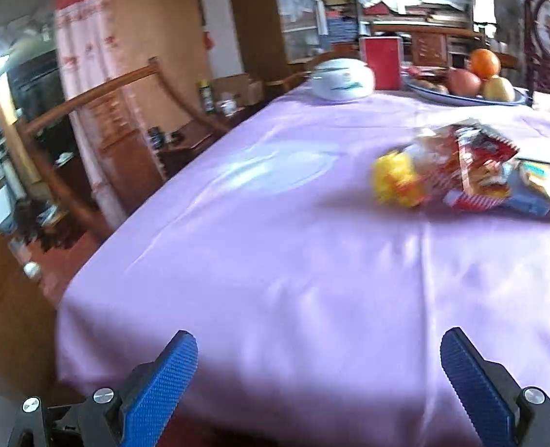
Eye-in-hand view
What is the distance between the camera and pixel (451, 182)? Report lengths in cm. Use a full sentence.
Pixel (451, 182) has a depth from the camera of 21.8 cm.
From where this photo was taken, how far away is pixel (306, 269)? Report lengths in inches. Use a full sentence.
The distance between the lens and pixel (306, 269) is 8.3 in.
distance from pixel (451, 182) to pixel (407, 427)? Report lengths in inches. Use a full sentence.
Pixel (451, 182) and pixel (407, 427) sit about 7.6 in from each other.
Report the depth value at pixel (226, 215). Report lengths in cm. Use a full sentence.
The depth of pixel (226, 215) is 29.6 cm.
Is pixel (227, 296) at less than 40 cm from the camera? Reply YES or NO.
YES
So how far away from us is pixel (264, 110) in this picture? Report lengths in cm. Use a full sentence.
The depth of pixel (264, 110) is 61.0 cm.
